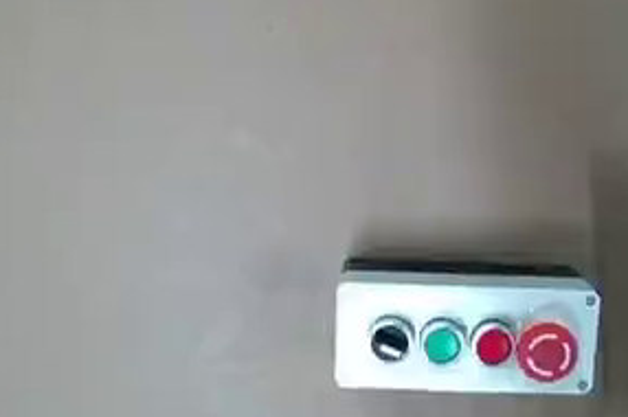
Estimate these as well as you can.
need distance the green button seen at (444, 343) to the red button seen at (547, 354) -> roughly 6.5 centimetres
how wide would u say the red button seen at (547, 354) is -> Maybe 3.7 centimetres.
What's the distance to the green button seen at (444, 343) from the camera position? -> It's about 54.3 centimetres away.
